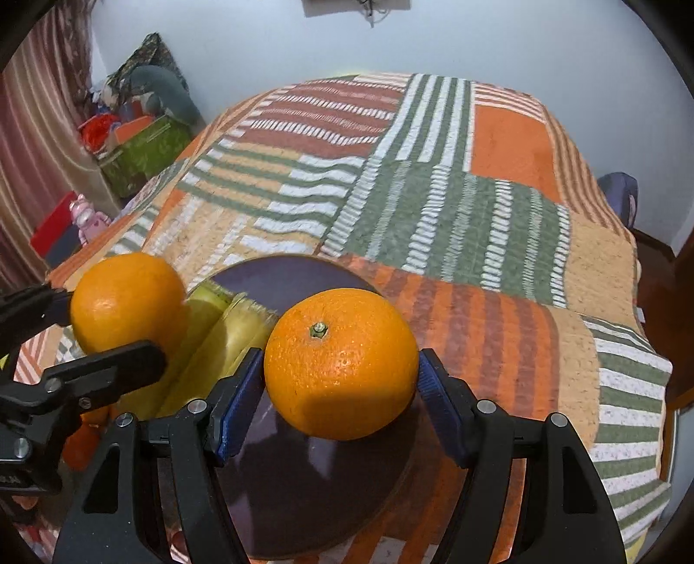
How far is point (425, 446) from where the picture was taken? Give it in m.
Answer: 0.107 meters
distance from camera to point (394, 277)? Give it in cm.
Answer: 19.9 centimeters
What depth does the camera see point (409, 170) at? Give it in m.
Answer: 0.245 meters
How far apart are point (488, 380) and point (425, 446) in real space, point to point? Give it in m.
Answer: 0.052 meters
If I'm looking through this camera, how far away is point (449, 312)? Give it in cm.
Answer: 16.1 centimeters
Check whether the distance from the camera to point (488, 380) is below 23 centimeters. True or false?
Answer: true
